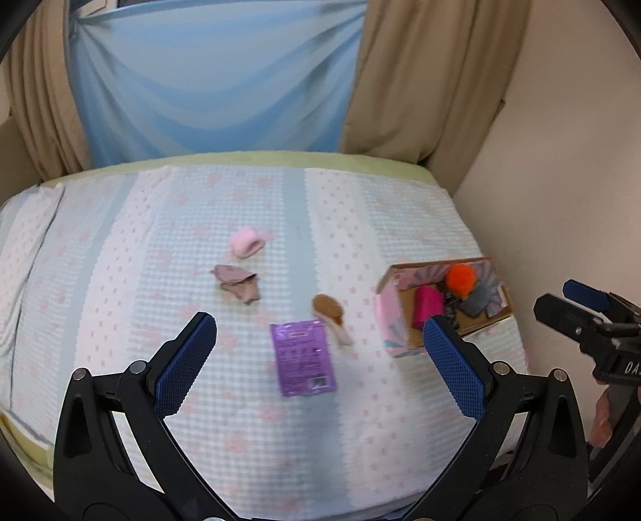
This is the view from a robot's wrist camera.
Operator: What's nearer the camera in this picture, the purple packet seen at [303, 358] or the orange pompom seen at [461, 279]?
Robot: The purple packet.
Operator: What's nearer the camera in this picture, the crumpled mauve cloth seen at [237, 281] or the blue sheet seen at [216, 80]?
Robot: The crumpled mauve cloth.
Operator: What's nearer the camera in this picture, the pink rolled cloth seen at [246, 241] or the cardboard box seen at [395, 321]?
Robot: The cardboard box.
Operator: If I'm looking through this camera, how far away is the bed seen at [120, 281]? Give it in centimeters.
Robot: Around 44.6 cm.
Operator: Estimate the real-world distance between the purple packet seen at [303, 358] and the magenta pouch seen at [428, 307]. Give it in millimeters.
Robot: Just about 294 mm.
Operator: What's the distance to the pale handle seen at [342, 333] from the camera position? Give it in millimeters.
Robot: Roughly 486 mm.
